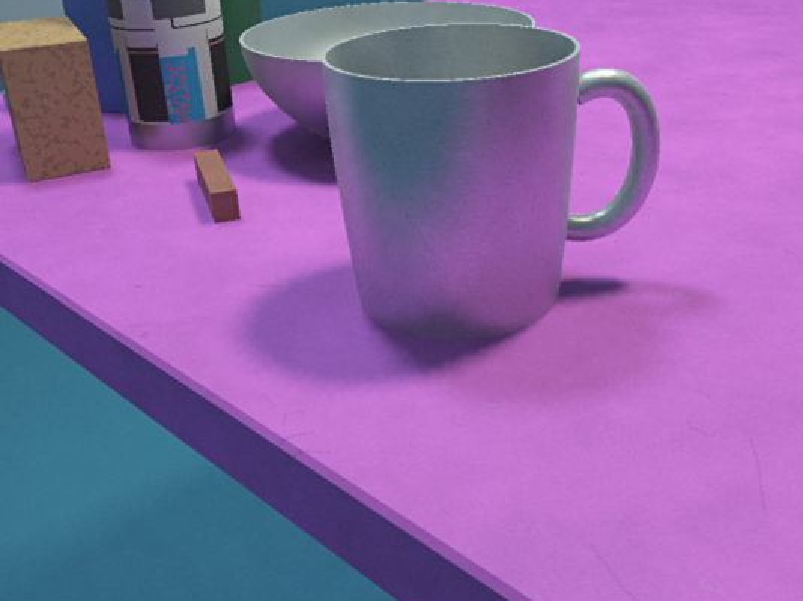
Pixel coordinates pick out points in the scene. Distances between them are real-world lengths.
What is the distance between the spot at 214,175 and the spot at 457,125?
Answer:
about 19.1 centimetres
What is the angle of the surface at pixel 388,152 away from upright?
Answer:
about 2°
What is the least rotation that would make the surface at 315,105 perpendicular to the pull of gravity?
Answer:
about 58°
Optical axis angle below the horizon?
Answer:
about 27°
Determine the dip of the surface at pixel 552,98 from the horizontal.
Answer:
about 89°
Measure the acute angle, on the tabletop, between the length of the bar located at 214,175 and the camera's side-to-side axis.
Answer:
about 72°
